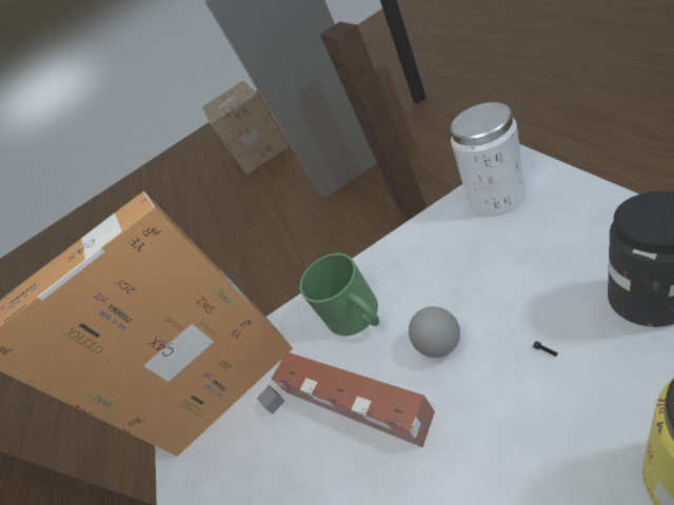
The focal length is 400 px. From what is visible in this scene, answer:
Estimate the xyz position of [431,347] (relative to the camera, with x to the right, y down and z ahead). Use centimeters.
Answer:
(10.3, 10.4, 43.5)

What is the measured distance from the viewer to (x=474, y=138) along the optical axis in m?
0.494

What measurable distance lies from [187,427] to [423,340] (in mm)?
332

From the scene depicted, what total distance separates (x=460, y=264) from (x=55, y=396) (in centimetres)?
49.7

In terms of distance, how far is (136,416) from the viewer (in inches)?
18.64

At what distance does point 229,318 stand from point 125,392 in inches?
5.46

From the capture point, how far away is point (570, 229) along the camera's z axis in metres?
0.508

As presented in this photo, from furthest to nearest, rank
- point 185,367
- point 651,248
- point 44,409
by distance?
1. point 44,409
2. point 185,367
3. point 651,248

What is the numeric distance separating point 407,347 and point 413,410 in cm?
10.8

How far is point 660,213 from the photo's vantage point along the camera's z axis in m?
0.333

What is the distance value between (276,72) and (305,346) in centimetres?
174.0

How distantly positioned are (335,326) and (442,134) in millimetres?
2088

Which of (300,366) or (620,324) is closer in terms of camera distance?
(620,324)

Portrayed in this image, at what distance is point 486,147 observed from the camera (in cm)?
49.8

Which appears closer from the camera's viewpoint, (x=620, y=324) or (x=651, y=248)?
(x=651, y=248)

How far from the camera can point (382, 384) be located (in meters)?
0.428

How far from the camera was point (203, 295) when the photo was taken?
460mm

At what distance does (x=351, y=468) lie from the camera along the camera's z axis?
1.399ft

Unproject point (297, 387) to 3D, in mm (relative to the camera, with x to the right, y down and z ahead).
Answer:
(-47, 160, 472)

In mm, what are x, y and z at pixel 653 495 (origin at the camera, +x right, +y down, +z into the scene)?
(236, 181, 297)

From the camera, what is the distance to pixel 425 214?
0.642 metres

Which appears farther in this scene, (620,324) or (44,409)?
(44,409)

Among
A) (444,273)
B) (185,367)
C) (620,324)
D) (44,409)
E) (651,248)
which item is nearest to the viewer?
(651,248)
